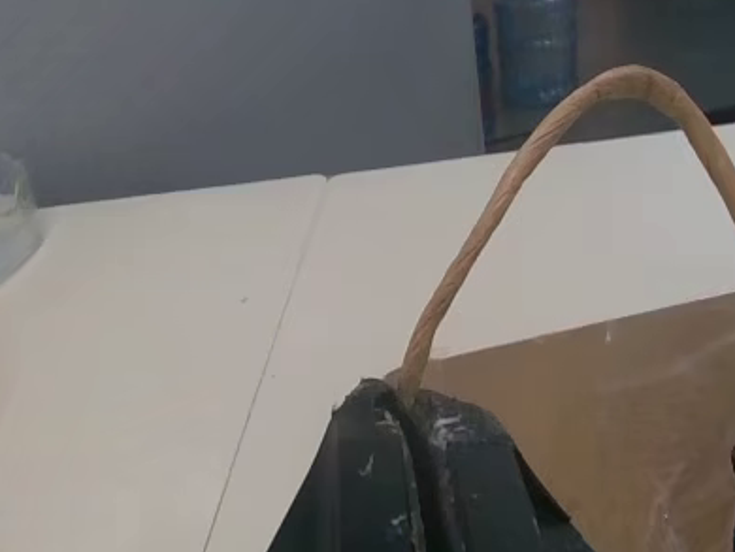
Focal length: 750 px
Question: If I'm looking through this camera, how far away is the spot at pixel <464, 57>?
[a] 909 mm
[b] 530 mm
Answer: a

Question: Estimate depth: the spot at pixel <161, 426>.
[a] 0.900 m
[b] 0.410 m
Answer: b

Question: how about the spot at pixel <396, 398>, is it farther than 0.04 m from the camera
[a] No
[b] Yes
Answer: b

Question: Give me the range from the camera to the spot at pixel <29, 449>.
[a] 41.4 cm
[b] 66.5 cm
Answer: a

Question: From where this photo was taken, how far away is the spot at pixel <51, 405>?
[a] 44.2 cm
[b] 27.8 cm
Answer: a

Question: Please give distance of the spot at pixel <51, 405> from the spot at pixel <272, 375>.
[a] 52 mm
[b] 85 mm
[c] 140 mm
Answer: c

